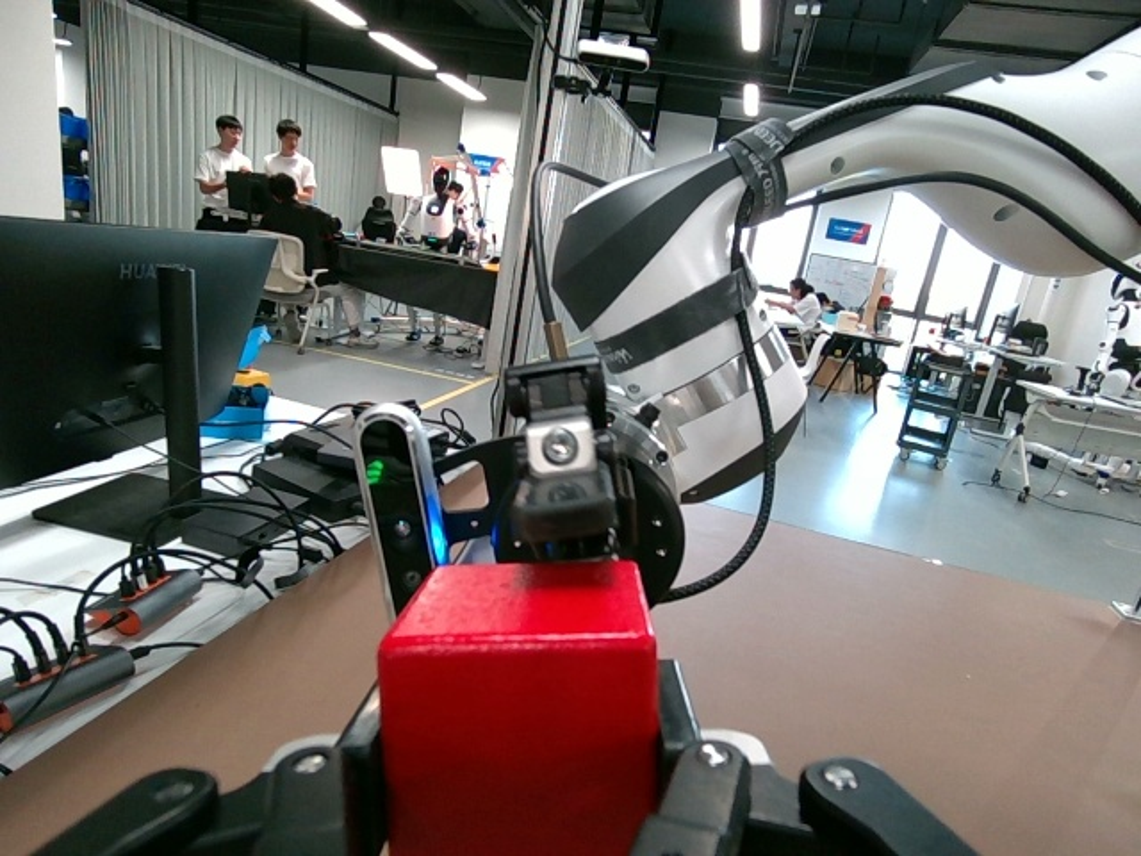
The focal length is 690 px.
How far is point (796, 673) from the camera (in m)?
0.831
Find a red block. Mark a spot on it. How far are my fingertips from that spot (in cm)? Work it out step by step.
Where the fingertips would meet: at (532, 697), depth ≈ 16.4 cm
Red block: at (521, 667), depth ≈ 12.2 cm
Forward = object depth - fingertip depth = 12.2 - 16.4 = -4.2 cm
Right of the fingertips ≈ 0.1 cm
Down from the fingertips ≈ -2.1 cm
Total distance = √(forward² + right² + down²) = √((-4.2)² + 0.1² + (-2.1)²) = 4.7 cm
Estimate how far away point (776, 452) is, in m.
0.401
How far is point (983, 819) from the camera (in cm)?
64.4
